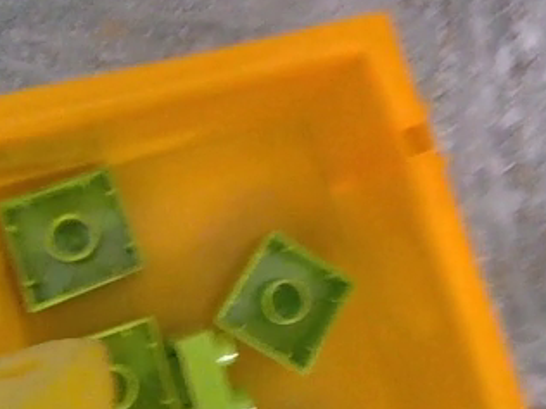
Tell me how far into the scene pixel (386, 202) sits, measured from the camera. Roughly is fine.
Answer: 18 centimetres
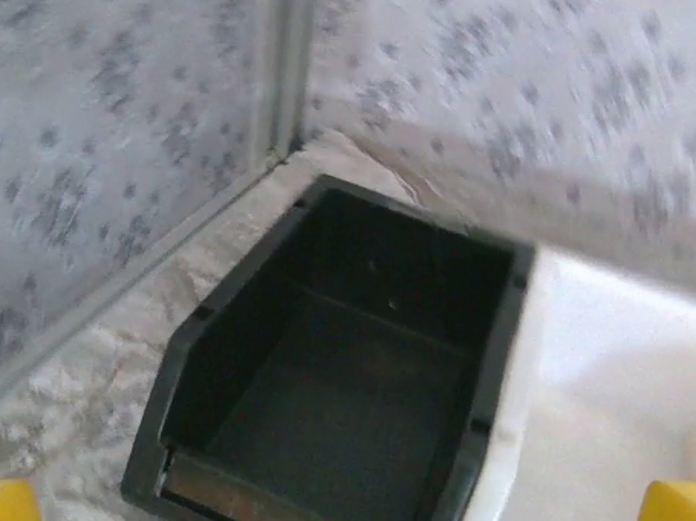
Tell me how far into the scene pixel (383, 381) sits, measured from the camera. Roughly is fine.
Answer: 32 centimetres
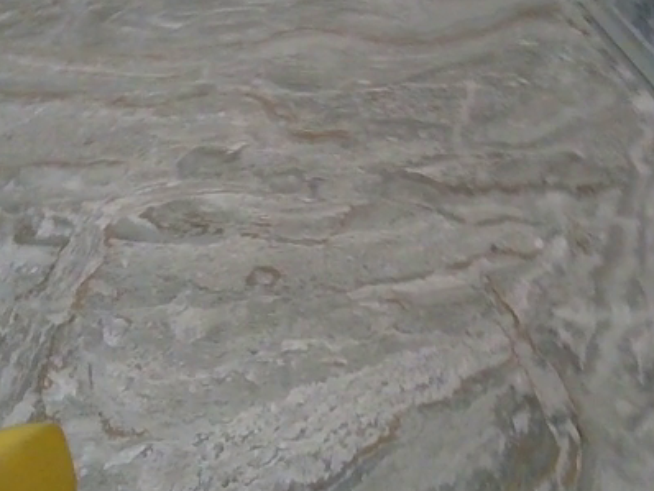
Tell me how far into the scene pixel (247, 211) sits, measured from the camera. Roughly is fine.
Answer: 30 centimetres
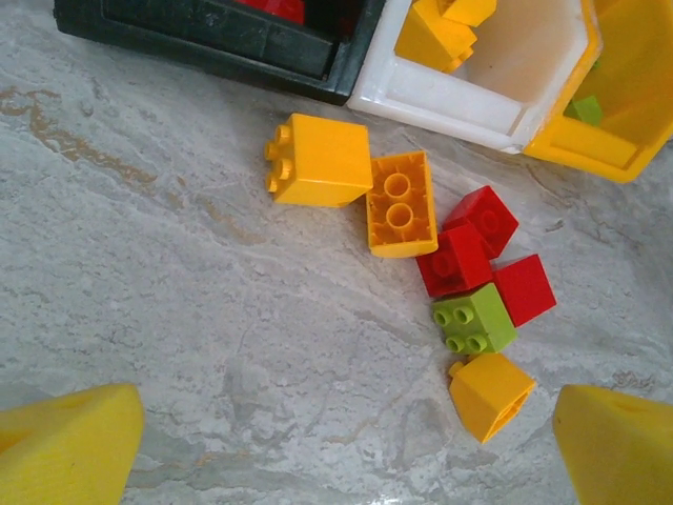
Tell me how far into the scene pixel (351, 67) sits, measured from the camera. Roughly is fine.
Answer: 19 centimetres
